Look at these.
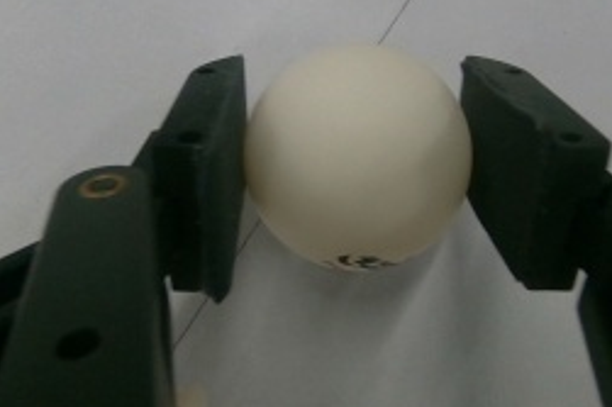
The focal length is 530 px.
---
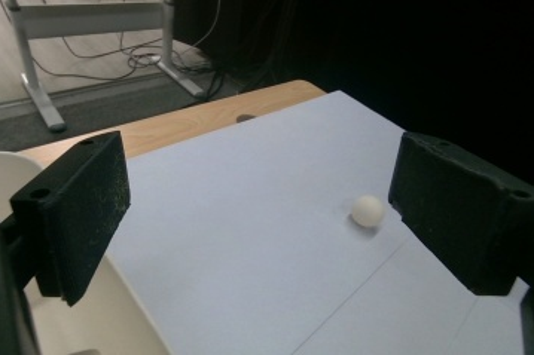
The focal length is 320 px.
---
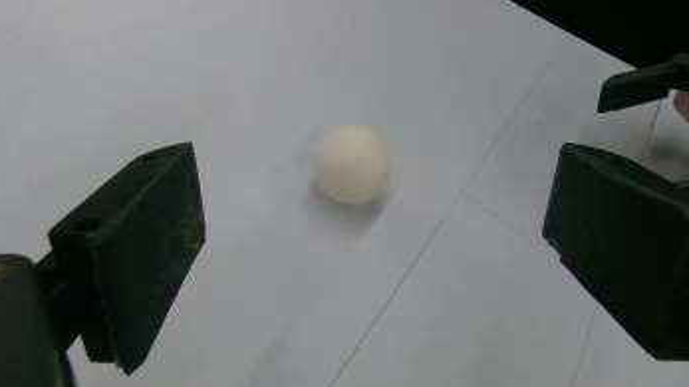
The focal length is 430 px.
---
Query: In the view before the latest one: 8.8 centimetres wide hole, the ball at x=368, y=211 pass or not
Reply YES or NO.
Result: YES
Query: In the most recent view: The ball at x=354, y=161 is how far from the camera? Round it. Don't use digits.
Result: twenty centimetres
